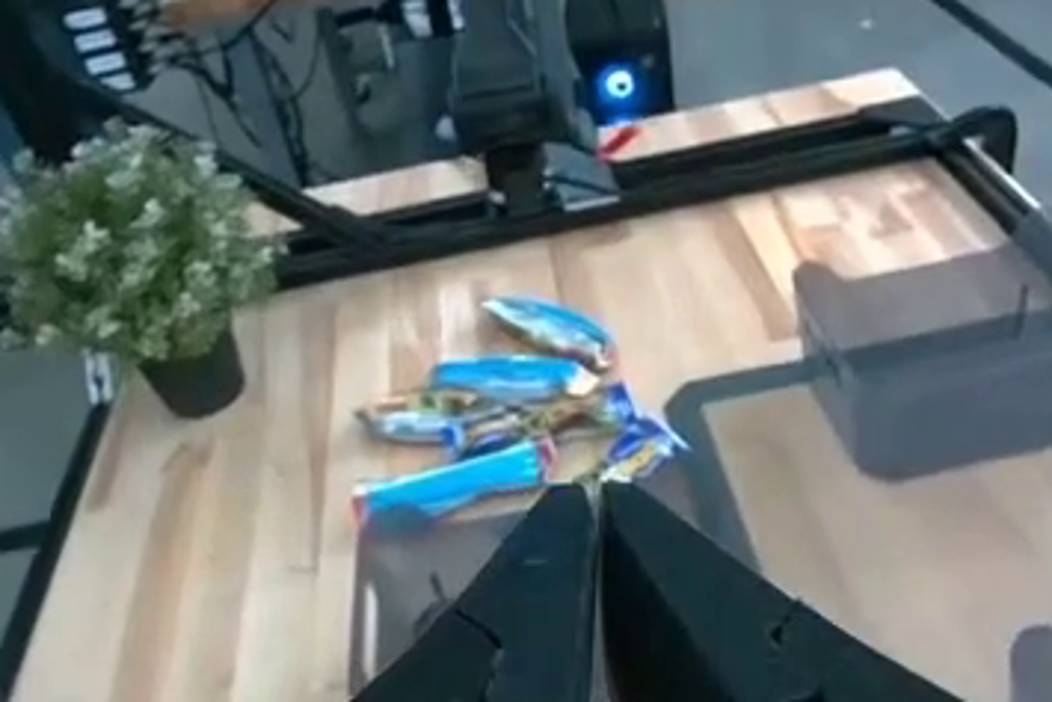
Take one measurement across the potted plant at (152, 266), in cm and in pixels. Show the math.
Physical size ≈ 17.4 cm
Edges: (0, 222), (259, 298)
Apparent size = √((259 − 0)² + (298 − 222)²) = 270 px
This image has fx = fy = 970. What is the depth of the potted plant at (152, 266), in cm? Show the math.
Distance = focal length × physical size ÷ apparent size = 970 × 17.4 ÷ 270 = 62.5 cm
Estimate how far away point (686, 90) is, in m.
2.94
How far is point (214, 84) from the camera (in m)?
1.88
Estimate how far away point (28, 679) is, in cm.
57.8
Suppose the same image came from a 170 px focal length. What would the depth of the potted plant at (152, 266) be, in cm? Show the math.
Distance = focal length × physical size ÷ apparent size = 170 × 17.4 ÷ 270 = 11.0 cm
